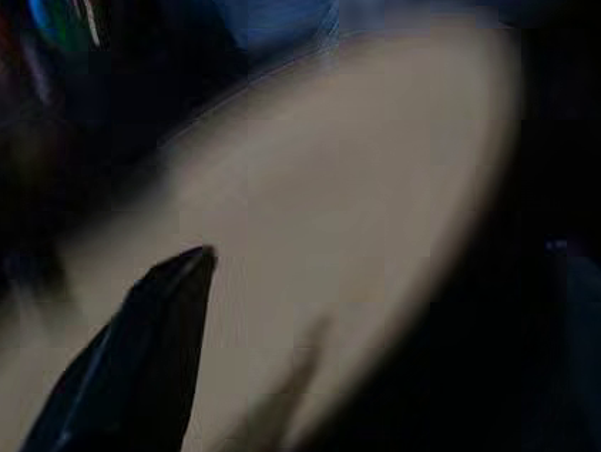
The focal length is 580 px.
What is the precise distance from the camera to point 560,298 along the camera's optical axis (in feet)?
0.34

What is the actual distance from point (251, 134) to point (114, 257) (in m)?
0.08

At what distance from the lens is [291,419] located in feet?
0.41

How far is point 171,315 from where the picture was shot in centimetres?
8.8

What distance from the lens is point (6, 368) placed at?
24.1cm

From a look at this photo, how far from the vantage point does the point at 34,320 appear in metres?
0.26

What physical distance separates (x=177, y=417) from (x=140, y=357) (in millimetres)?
17

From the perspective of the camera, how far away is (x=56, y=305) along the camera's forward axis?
0.859 feet

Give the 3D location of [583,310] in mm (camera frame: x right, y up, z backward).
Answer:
(47, -14, -94)

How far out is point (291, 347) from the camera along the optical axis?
14.5cm

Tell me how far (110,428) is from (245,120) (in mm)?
219

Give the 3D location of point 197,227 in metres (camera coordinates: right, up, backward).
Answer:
(-0.043, 0.000, -0.245)

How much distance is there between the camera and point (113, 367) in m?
0.08

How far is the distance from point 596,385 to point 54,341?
0.21m

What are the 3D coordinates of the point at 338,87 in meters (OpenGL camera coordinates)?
(0.016, 0.059, -0.242)

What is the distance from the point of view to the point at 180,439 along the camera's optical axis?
92 mm
